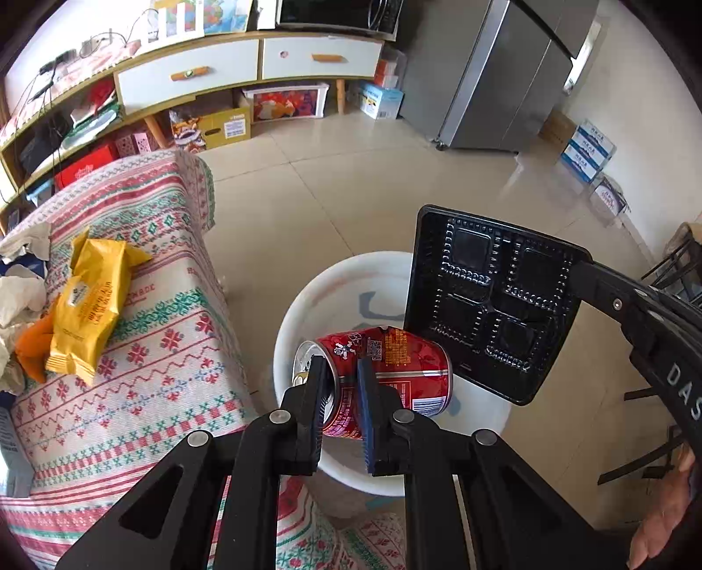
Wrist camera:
**I need the actual distance from the point at (206, 103) to the point at (221, 245), not the on-screen one. Roughly is fine.**
approximately 66 centimeters

**How far does the camera sit from the point at (523, 105)? Roughly is fine.**
approximately 80 centimeters

**Where along the depth axis is the point at (221, 245), counting from the camera? Roughly is fine.**
approximately 55 centimeters

**How far from the camera would you say the point at (241, 138) is? Roughly is fine.**
approximately 77 centimeters

**camera to the point at (158, 146) distance pls
Roughly is fine.**
approximately 70 centimeters

**Estimate the distance from the camera to the point at (303, 401). Roughly is fine.**
approximately 8 centimeters

